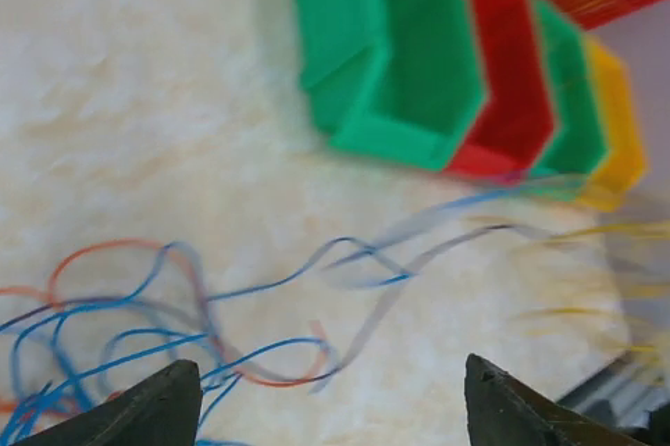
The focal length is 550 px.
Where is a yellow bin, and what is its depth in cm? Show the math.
Location: (620, 170)
Edges: (609, 210), (617, 56)
Size in pixels = √((617 - 609)² + (210 - 56)²) = 154 px
Actual size ≈ 18.6 cm
Depth = focal length × actual size / size in pixels = 550 × 18.6 / 154 = 66.4 cm
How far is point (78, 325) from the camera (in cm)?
25.8
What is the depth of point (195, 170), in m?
0.319
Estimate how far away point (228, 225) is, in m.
0.326
